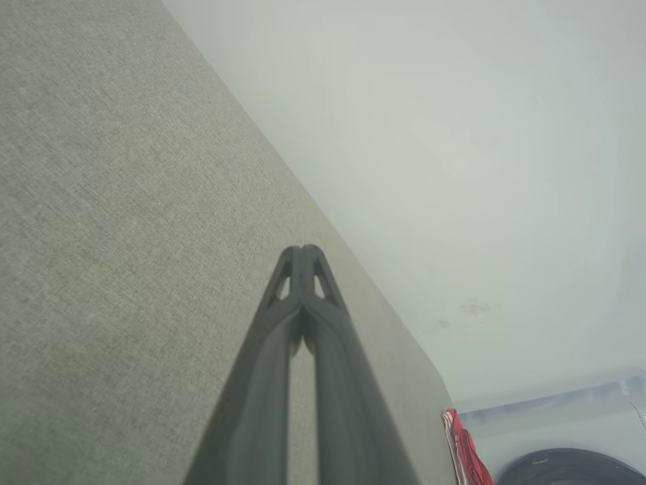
true distance the surface at (179, 244) to the surface at (584, 328): 107.9 cm
d_depth(the surface at (584, 328), the surface at (46, 47)): 70.9 cm
d_depth(the surface at (505, 98), the surface at (179, 244)): 36.1 cm
the surface at (58, 26) depth from viewpoint: 19.5 cm
farther from lens, the surface at (37, 102) or the surface at (585, 216): the surface at (585, 216)
straight-line distance the surface at (505, 98) to the surface at (37, 102): 65.1 cm
